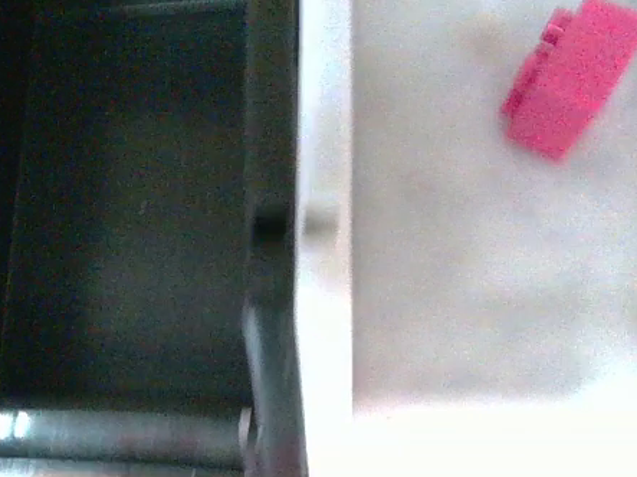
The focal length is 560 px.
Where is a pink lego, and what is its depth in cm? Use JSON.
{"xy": [567, 81], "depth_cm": 15.4}
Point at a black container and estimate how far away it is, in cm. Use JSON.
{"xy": [52, 210], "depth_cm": 20.2}
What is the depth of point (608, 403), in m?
0.169
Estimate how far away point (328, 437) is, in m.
0.130
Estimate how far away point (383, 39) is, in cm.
19.8
